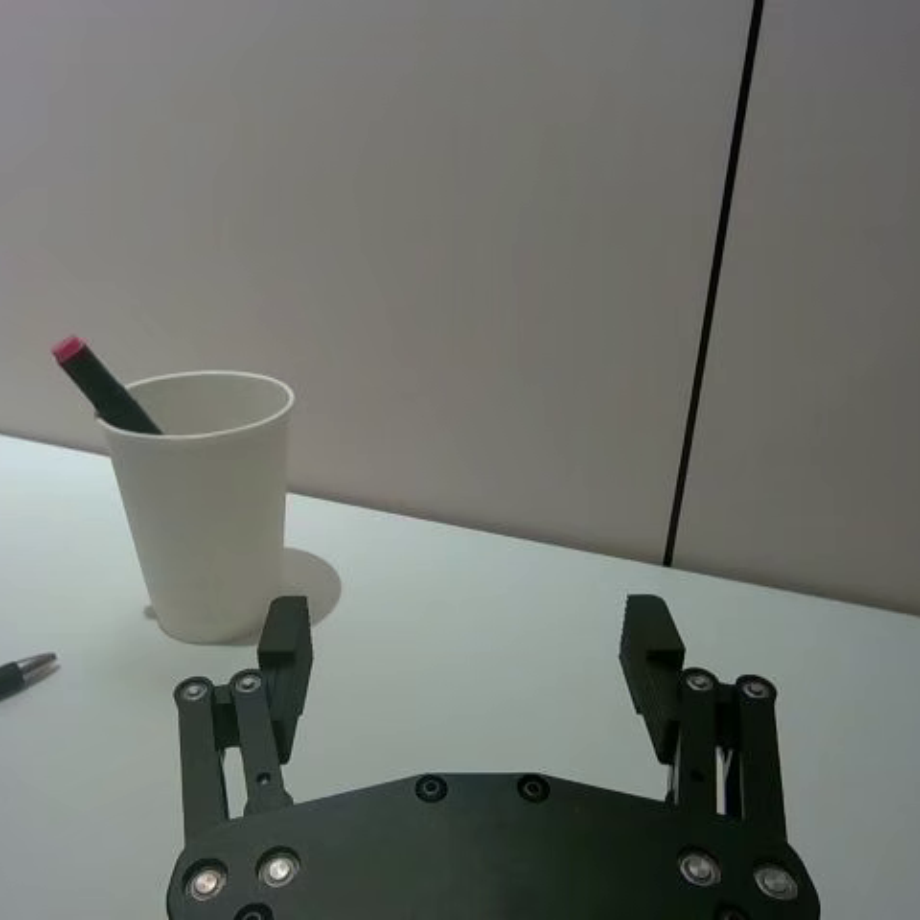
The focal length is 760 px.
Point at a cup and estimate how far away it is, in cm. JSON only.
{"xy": [211, 508], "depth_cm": 32.1}
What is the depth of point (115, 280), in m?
0.504
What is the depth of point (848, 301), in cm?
35.4
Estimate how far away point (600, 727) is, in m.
0.318
